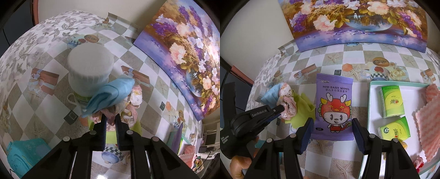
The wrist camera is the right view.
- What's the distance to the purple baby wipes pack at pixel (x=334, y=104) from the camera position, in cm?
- 11.6 centimetres
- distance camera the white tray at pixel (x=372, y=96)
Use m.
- 0.172 metres
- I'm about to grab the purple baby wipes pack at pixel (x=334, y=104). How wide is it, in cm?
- 5.0 centimetres
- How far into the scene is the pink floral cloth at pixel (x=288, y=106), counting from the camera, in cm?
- 18.0 centimetres
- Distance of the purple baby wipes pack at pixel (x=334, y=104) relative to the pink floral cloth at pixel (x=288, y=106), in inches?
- 4.8 inches
